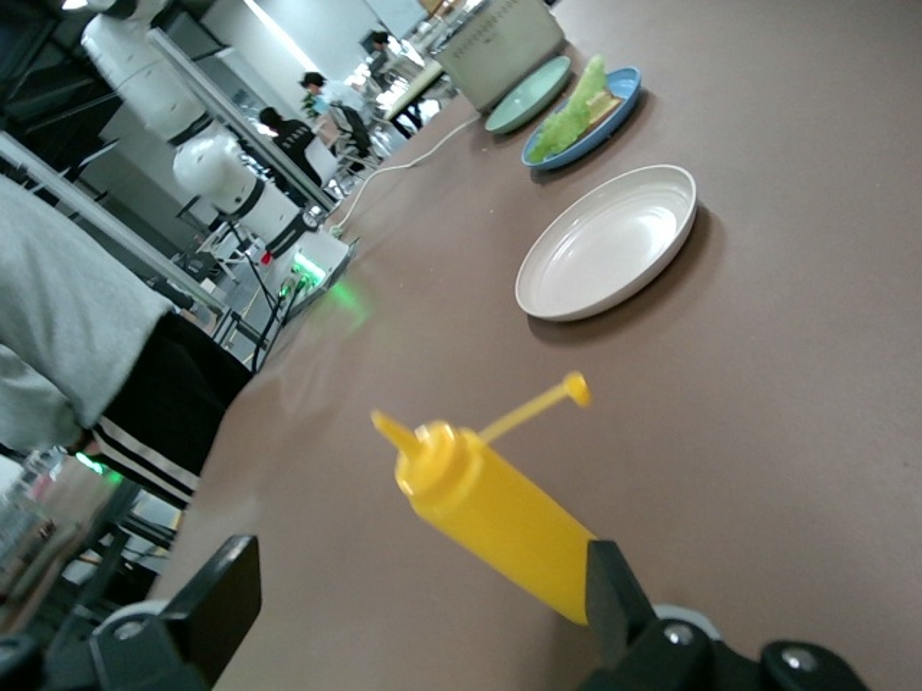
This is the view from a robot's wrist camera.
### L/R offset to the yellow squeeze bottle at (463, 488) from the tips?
right by 11 millimeters

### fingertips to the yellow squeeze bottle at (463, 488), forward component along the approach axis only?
about 80 millimeters

